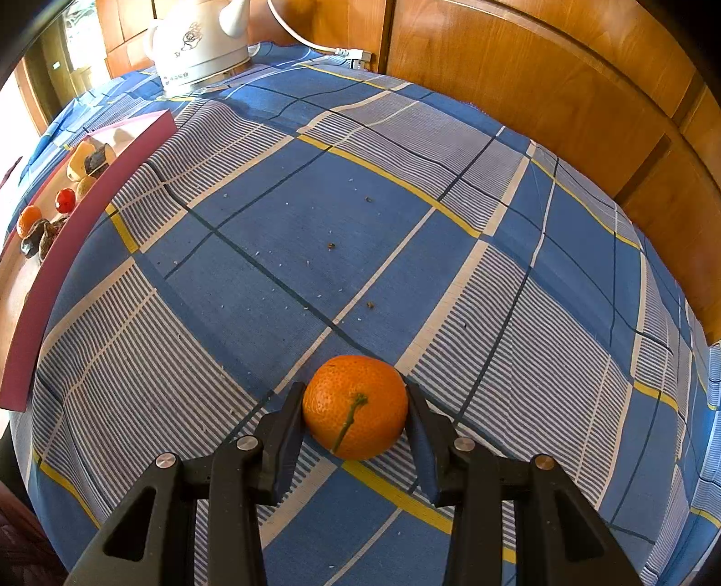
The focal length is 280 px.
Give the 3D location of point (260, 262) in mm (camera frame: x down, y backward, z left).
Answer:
(-17, -147, 55)

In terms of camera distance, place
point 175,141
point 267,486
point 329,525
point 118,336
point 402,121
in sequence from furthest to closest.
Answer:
point 402,121, point 175,141, point 118,336, point 329,525, point 267,486

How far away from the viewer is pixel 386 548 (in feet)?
0.278

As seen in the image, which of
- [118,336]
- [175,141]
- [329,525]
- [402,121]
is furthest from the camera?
[402,121]

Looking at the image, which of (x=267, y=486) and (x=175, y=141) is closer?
(x=267, y=486)

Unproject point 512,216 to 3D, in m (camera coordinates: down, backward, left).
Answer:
(-0.060, -0.185, -0.115)

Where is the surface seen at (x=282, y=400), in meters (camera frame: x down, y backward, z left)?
(0.047, -0.115, 0.035)

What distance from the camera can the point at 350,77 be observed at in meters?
0.283

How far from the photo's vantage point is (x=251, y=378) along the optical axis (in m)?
0.118

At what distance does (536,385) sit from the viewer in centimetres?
12.9

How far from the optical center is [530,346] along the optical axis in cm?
14.0

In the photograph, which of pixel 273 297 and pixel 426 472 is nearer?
pixel 426 472

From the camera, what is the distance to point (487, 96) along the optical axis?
0.905 feet

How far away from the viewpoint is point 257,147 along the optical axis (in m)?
0.198

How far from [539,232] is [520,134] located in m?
0.177

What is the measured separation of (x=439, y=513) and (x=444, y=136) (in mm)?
284

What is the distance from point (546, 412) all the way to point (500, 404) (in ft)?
0.116

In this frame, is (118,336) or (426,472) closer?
(426,472)

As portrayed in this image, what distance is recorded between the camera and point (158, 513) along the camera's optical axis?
3.8cm

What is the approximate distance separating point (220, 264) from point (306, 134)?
13.9 cm

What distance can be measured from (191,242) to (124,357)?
0.081 meters

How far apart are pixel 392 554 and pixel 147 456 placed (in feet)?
0.416

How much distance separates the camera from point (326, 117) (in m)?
0.222
